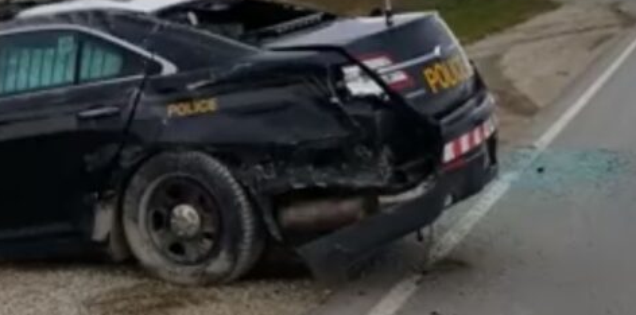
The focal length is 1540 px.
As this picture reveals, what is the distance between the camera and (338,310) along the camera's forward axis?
7263 millimetres

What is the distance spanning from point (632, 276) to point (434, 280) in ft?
3.32

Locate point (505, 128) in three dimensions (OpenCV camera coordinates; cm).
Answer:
(169, -26, 1415)

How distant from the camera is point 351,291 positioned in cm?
763

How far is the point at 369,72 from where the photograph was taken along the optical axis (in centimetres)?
755

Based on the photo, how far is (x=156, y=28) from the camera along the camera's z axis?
7.95 meters

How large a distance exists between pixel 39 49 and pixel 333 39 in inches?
62.6

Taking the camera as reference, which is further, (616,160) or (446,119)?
(616,160)

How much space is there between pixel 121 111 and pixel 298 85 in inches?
38.2

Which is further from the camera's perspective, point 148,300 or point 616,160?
point 616,160

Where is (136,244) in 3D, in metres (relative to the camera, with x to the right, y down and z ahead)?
(-0.93, 0.45, 7.87)

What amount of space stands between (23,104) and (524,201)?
358cm

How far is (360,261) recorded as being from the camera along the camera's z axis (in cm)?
798

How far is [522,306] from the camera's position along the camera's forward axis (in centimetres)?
736

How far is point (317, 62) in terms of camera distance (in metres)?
7.50

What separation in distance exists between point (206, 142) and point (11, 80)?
1256mm

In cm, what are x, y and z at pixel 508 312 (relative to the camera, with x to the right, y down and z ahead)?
(88, 72, 722)

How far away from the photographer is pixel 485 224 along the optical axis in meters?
9.29

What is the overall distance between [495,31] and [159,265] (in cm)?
2231

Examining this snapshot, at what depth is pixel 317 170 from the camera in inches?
296
